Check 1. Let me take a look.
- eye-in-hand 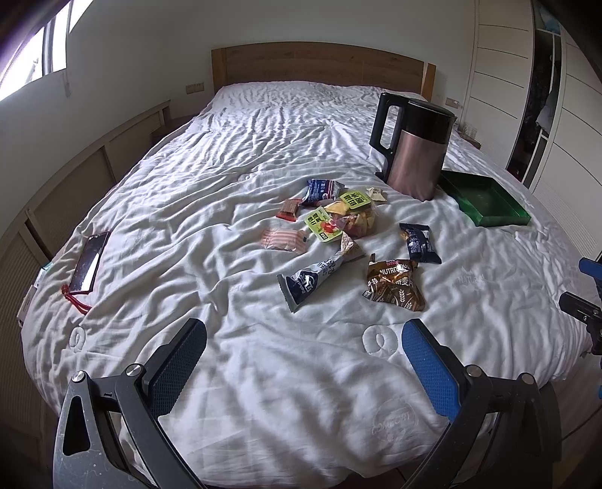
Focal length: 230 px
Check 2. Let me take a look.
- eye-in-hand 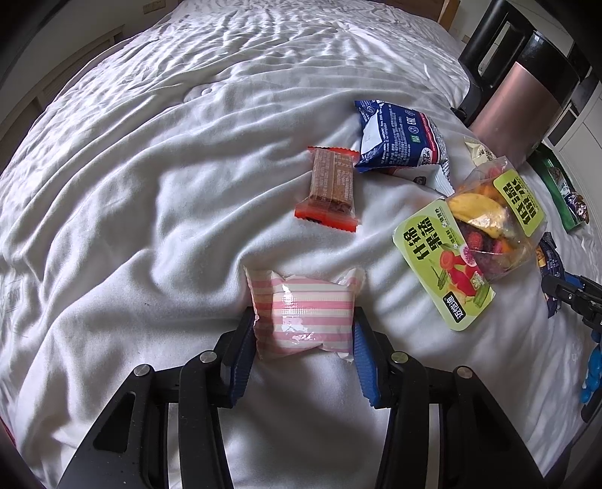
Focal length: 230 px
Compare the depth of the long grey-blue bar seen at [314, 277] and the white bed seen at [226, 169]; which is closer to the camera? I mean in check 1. long grey-blue bar
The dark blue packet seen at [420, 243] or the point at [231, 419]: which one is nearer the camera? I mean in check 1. point at [231, 419]
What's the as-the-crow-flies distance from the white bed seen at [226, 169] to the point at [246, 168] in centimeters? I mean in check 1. 5.2
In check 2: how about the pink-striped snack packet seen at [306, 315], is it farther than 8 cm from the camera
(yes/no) yes
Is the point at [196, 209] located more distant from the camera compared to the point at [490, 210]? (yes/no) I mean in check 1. no
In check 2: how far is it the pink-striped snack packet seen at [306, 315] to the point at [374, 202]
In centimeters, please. 8.1
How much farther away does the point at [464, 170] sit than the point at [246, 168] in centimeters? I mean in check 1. 10.1
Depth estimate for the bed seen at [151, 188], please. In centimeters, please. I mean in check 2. 11.1
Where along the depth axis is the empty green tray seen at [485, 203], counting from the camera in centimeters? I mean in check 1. 51.4
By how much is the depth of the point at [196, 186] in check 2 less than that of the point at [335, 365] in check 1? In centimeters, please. 11.3
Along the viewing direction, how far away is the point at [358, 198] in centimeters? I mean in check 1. 37.1
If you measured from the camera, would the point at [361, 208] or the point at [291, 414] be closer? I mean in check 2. point at [291, 414]
